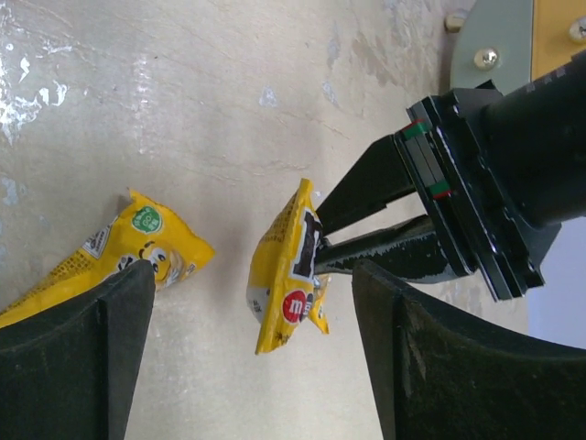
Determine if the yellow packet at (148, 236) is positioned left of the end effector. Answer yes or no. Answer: yes
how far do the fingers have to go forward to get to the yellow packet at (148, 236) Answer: 3.9 cm
